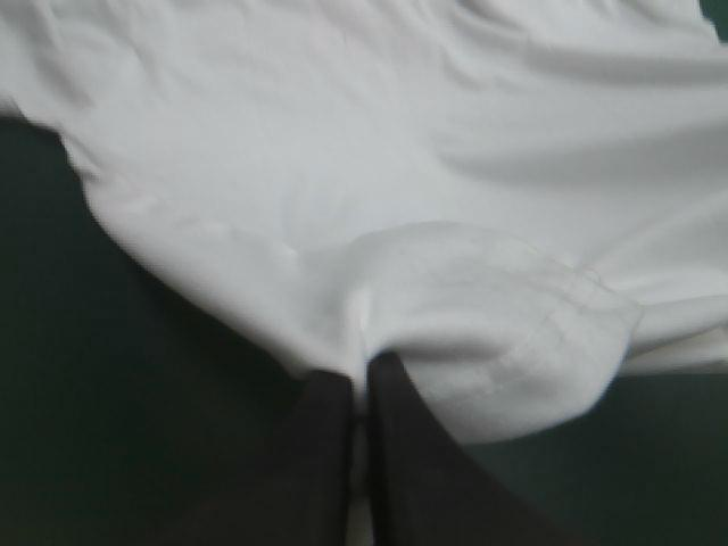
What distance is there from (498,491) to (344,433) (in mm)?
27

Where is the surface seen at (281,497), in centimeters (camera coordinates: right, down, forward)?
(-0.9, 3.0, 6.7)

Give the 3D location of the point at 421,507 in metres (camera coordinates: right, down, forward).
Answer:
(0.007, 0.030, 0.065)

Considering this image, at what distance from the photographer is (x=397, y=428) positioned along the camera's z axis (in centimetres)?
8.6

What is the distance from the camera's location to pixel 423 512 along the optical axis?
0.064 meters

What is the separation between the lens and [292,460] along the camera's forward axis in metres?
0.077

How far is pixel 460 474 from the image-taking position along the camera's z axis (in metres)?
0.073

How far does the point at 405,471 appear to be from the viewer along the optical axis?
0.074 metres

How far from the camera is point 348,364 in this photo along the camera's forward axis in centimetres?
10.9

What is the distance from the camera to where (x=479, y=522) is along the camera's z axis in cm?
6.2

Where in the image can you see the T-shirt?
[477,330]

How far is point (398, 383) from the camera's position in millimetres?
100
